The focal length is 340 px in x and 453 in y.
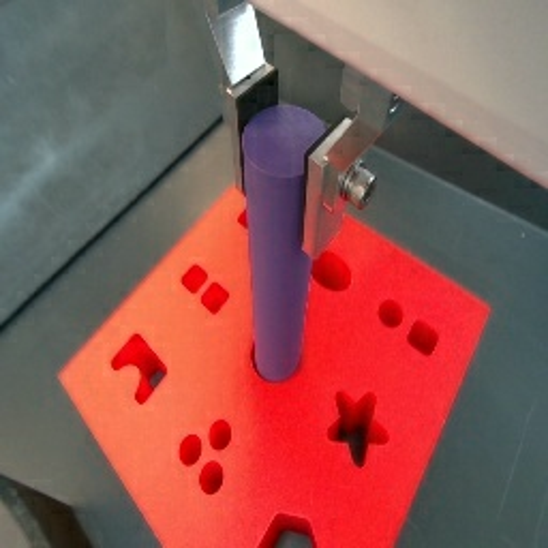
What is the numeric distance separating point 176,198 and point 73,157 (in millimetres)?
116

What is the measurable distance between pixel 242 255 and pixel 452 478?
0.658 ft

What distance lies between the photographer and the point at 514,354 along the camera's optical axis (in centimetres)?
27.0

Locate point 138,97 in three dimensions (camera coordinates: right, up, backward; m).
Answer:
(-0.160, 0.164, -0.410)

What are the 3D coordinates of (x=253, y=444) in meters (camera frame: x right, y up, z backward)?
(-0.009, -0.081, -0.212)

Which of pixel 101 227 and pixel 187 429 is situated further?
pixel 101 227

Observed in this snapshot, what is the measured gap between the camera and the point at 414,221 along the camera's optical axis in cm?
34.6

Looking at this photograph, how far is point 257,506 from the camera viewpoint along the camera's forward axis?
19.5cm

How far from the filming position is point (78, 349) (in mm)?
310

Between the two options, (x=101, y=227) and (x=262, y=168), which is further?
(x=101, y=227)

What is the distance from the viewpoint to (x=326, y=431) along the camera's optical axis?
212 mm

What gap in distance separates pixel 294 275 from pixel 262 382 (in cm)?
9.7

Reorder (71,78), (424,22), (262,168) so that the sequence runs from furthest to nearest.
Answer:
(71,78) > (262,168) > (424,22)

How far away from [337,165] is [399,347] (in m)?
0.160

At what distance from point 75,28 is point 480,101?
453 mm

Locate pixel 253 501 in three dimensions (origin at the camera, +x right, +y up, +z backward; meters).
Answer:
(-0.008, -0.101, -0.196)

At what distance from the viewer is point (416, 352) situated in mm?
231

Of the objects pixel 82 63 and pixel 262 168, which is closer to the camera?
pixel 262 168

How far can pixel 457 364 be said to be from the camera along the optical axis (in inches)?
8.88

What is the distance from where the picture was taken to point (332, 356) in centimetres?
23.4

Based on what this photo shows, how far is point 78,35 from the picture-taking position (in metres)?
0.382

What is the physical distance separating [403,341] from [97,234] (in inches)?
13.04

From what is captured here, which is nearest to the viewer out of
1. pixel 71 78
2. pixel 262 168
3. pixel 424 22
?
pixel 424 22
